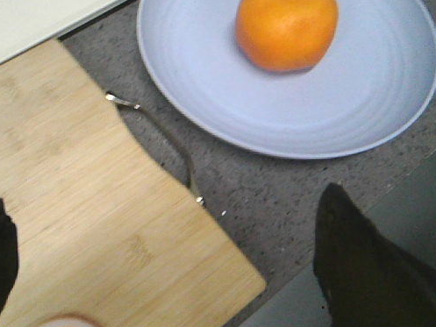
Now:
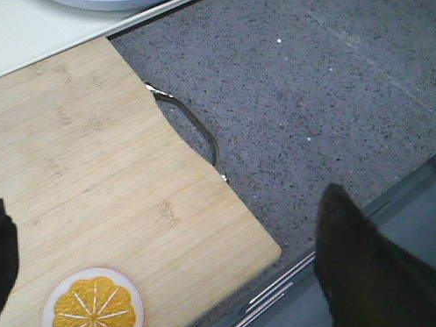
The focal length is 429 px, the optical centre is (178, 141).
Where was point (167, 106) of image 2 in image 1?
[134, 115]
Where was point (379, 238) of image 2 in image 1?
on the gripper
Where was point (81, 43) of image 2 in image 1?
[31, 48]
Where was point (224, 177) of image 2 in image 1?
[200, 200]
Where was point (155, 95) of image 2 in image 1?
[119, 106]
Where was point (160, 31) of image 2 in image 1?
[120, 24]
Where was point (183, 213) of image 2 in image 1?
[157, 247]
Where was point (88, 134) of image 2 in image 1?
[45, 160]
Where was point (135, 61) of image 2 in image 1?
[96, 64]
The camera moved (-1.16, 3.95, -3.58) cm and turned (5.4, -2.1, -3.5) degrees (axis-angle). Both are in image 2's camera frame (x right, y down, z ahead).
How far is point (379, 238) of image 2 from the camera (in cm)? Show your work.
In image 1: it moves with the camera, so can't triangulate
Depth ≈ 8.4 cm
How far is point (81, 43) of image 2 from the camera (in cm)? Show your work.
In image 1: (31, 48)
Lens distortion: small
Without the rotation = (31, 48) rotated by (-5.4, 2.1, 3.5) degrees = (55, 82)
Shift in y = 82 - 43 = 39 px
Pixels from centre = 82 - 141 = -59 px
Depth = (focal length * move down - pixels from centre * move ahead) / shift = (429 * 3.95 - (-59) * (-3.58)) / 39 = (1694.55 - 211.22) / 39 = 1483.33 / 39 = 38.0 cm
